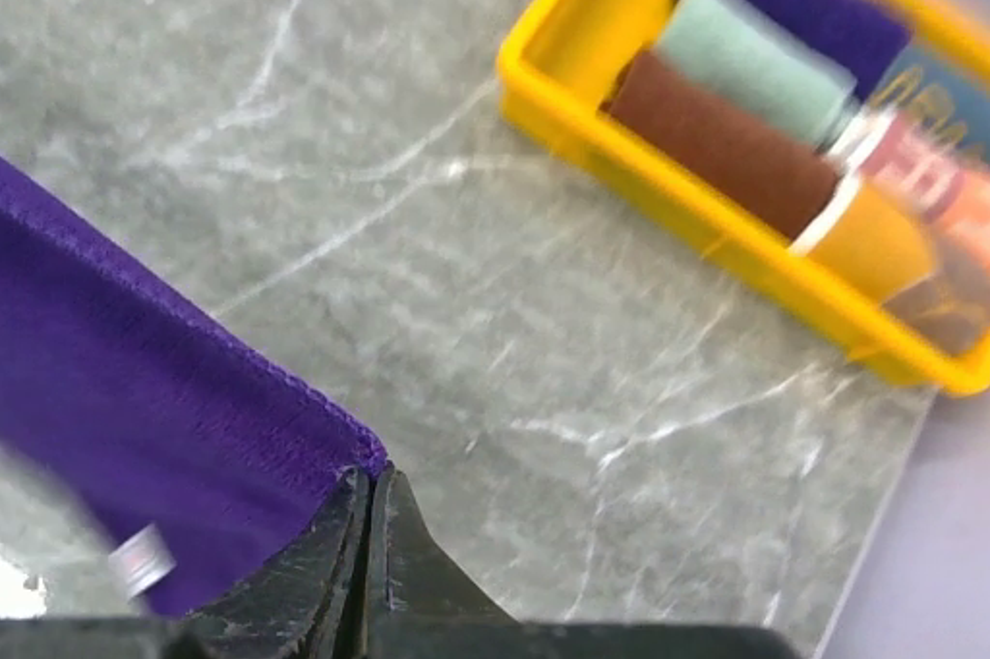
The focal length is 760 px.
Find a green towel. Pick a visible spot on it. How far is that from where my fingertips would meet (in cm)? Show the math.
Where the fingertips would meet: at (374, 486), depth ≈ 14.9 cm
Green towel: at (720, 39), depth ≈ 49.8 cm
Ahead = object depth - fingertip depth = 49.8 - 14.9 = 34.9 cm
Right of the fingertips ≈ 21.6 cm
Down from the fingertips ≈ -25.2 cm
Straight-line distance = sqrt(ahead^2 + right^2 + down^2) = sqrt(34.9^2 + 21.6^2 + (-25.2)^2) = 48.2 cm
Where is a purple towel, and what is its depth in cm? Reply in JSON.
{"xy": [840, 24], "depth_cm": 51.7}
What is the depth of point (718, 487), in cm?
49.5
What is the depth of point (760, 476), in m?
0.50
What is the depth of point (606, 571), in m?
0.47
